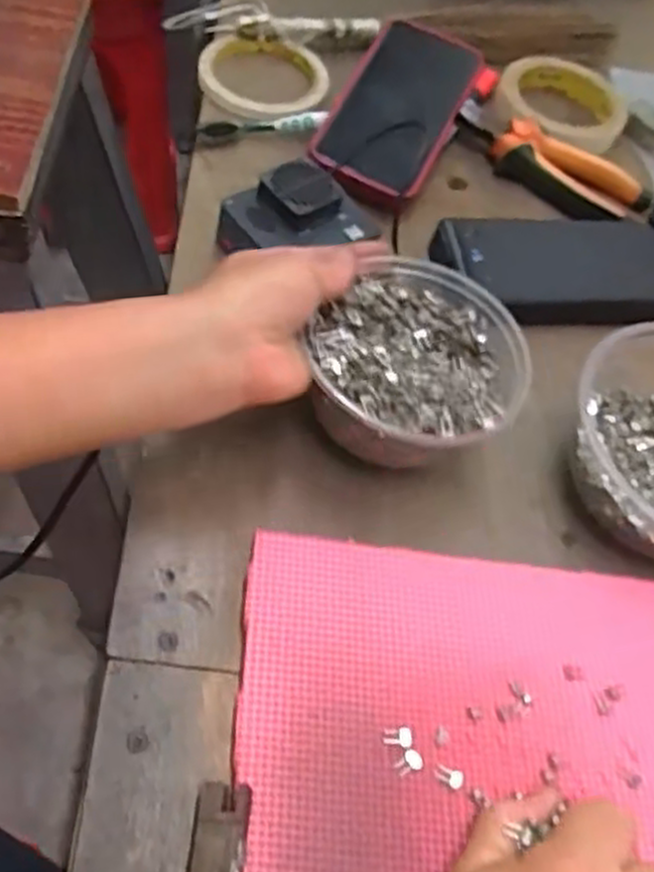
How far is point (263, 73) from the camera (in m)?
0.594
